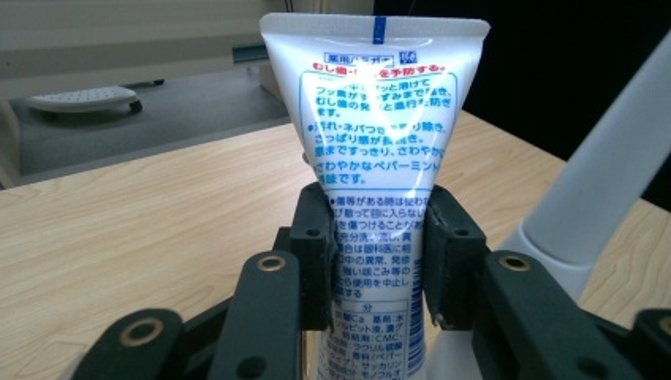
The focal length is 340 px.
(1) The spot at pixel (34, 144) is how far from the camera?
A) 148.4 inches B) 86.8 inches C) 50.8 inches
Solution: C
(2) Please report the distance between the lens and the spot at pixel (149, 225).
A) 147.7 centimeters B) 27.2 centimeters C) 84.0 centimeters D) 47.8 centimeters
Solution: B
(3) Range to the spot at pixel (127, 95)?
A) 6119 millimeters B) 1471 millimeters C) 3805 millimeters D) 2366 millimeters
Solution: B
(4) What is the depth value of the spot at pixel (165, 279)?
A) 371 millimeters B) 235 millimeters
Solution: B
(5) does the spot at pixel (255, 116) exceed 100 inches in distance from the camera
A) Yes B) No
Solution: B
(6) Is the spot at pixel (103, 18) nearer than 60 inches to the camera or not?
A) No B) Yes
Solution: B
